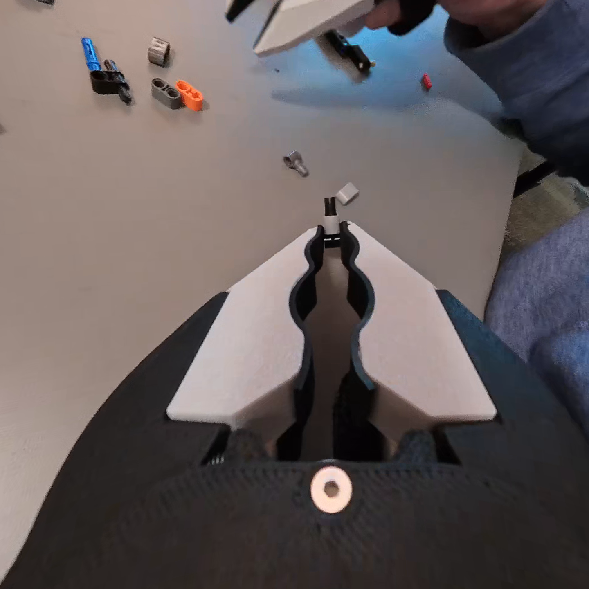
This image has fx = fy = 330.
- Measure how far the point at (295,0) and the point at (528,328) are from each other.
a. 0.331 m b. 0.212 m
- b
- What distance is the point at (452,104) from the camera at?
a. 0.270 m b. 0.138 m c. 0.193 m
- a
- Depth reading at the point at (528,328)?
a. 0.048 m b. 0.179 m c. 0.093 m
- b
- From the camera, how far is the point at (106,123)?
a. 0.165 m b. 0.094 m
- a
